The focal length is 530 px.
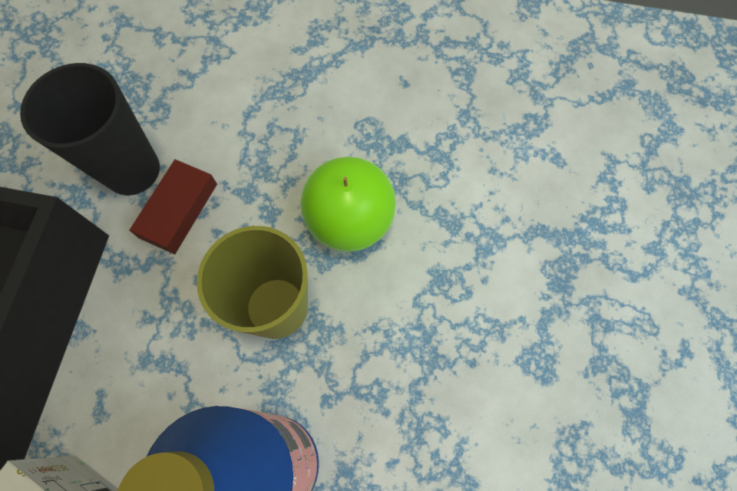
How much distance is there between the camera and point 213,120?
0.468m

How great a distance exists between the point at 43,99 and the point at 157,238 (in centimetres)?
12.4

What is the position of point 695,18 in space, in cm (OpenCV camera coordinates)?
(30.4, -21.1, 49.7)

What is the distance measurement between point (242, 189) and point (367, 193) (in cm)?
12.8

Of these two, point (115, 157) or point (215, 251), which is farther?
point (115, 157)

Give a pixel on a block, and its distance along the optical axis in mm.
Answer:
(173, 206), 420 mm

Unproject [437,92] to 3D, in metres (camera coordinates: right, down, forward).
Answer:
(0.062, -0.136, 0.474)

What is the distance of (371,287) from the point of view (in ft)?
1.364

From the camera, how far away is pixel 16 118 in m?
0.471

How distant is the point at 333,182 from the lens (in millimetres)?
374

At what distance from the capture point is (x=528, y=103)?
1.538ft

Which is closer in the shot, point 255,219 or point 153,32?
point 255,219

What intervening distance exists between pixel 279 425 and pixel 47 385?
0.214 metres

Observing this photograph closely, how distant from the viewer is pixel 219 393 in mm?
391

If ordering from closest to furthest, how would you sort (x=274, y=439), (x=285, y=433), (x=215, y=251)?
1. (x=274, y=439)
2. (x=285, y=433)
3. (x=215, y=251)

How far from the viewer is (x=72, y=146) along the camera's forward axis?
1.150 feet

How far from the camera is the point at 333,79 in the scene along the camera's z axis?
0.480 meters

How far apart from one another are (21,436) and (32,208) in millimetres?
159
